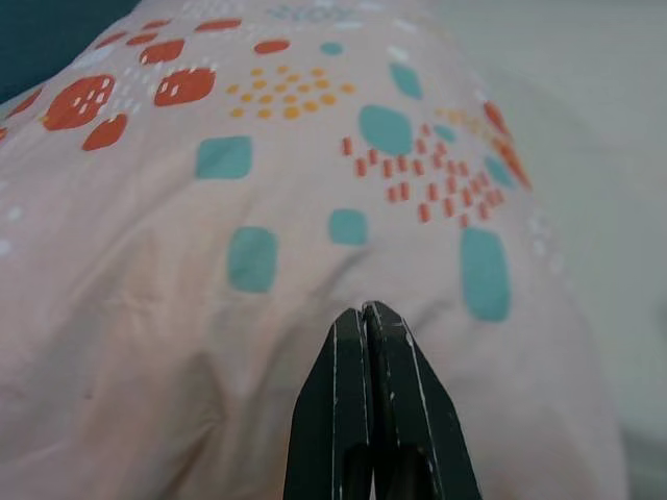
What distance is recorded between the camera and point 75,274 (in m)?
0.160

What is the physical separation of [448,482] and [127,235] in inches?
5.57

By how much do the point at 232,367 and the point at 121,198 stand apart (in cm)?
8.3

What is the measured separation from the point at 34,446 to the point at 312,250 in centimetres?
12.5

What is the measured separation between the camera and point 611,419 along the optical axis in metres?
0.180

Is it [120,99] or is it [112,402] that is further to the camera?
[120,99]

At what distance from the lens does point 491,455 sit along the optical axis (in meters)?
0.162

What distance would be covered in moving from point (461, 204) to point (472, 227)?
11 mm

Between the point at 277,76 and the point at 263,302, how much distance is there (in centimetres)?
11.9

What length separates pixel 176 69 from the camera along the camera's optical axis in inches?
9.00

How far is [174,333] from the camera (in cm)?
14.5

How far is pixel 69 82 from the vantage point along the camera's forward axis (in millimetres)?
238

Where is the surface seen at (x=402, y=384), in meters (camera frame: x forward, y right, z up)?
(0.074, 0.012, -0.024)

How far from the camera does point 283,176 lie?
0.166m

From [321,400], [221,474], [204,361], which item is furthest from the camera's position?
[221,474]

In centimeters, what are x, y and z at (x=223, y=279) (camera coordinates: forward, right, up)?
(14.8, -3.9, -1.1)

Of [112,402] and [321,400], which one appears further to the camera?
[112,402]

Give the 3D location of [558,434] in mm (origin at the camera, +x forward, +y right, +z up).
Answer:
(161, 84, -71)

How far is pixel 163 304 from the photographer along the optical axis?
5.80 inches

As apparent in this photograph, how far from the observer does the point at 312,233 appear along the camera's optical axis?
6.16 inches

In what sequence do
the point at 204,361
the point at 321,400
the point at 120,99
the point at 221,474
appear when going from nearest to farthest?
the point at 321,400
the point at 204,361
the point at 221,474
the point at 120,99

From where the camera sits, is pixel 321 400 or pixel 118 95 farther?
pixel 118 95

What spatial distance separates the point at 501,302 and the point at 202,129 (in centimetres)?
14.4
